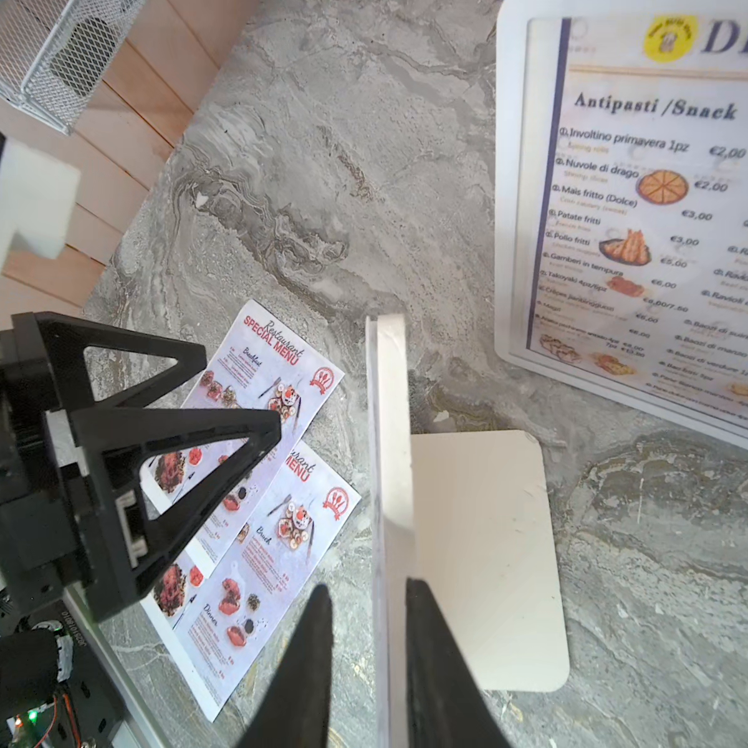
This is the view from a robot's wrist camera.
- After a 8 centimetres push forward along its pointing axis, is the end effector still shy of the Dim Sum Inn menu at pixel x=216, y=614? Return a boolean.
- True
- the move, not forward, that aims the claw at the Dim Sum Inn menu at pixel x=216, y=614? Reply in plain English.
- Getting the TCP in line with the Dim Sum Inn menu at pixel x=216, y=614 takes 13.6 centimetres to the left and 24.7 centimetres down.
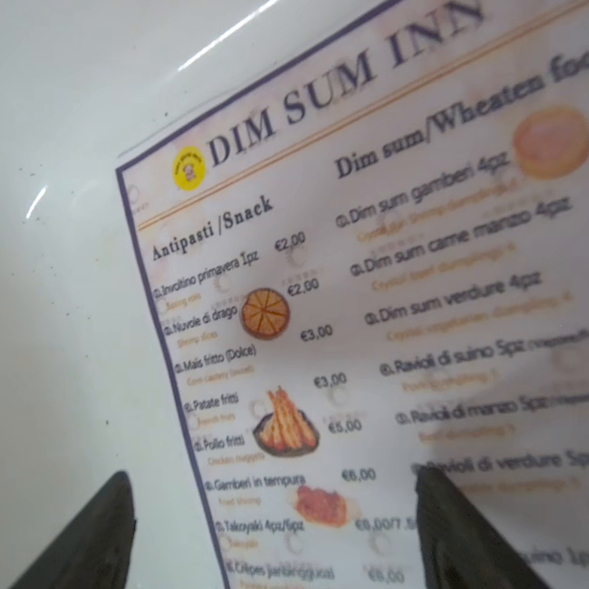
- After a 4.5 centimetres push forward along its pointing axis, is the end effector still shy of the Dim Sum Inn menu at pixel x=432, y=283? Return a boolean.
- False
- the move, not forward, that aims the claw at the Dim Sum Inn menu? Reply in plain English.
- Getting the TCP in line with the Dim Sum Inn menu takes 3.6 centimetres to the right and 4.1 centimetres up.
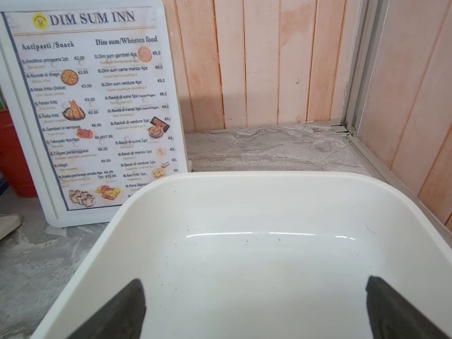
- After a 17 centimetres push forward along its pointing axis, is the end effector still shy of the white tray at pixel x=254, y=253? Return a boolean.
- False
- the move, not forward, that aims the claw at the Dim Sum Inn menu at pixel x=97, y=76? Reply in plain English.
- Getting the TCP in line with the Dim Sum Inn menu takes 16.9 centimetres to the left and 5.5 centimetres up.
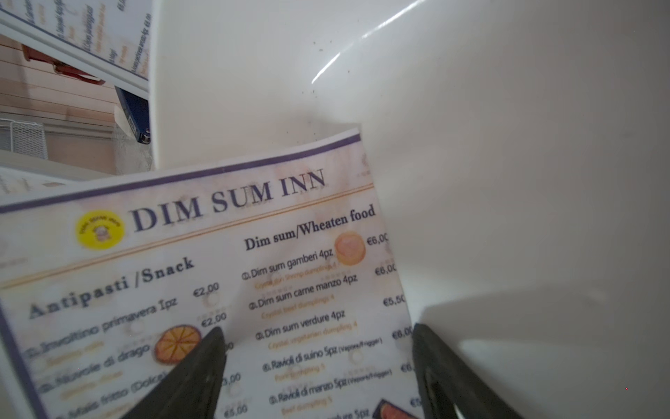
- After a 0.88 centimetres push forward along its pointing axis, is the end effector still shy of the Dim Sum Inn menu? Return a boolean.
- True
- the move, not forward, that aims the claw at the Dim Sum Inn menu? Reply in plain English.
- Getting the TCP in line with the Dim Sum Inn menu takes 3.2 centimetres to the left and 2.9 centimetres up.
